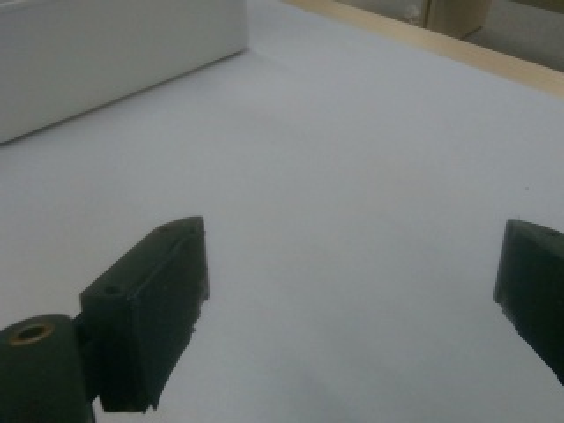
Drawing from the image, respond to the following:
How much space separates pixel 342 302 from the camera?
0.202 m

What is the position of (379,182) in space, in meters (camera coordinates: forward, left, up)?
(0.262, -0.069, 0.020)

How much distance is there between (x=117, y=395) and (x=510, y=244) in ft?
0.291

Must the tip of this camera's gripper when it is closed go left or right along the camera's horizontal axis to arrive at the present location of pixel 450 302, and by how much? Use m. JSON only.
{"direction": "right", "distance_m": 0.070}

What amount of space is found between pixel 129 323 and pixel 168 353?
1.5 cm

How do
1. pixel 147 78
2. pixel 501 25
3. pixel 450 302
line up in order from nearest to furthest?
pixel 450 302 < pixel 147 78 < pixel 501 25

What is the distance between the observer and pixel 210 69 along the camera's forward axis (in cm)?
39.0

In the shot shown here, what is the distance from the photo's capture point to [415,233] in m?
0.229

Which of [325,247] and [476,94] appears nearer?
[325,247]

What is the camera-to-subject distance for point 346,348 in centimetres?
18.5

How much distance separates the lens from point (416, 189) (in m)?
0.255

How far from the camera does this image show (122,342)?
0.220 ft

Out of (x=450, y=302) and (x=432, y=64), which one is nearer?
(x=450, y=302)

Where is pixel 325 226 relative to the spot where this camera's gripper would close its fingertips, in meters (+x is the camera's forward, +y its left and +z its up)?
(0.128, -0.008, -0.003)

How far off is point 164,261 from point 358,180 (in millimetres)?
206

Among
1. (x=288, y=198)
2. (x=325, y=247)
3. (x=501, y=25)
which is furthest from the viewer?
(x=501, y=25)

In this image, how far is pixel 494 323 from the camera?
18.4 centimetres

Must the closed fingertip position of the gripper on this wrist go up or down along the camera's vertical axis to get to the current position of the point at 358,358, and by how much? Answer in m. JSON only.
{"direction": "down", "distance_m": 0.064}

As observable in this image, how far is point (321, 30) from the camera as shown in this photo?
0.440 m

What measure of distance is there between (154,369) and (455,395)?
0.146 m

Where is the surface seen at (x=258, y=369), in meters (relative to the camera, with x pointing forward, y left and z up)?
(0.182, 0.011, -0.074)

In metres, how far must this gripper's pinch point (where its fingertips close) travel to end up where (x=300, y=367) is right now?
0.097

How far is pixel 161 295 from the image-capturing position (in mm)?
75

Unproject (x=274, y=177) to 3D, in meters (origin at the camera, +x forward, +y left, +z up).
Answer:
(0.275, 0.005, 0.024)

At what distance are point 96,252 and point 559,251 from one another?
0.783ft

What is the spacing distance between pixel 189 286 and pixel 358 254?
15.1cm

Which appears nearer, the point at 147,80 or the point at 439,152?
the point at 439,152
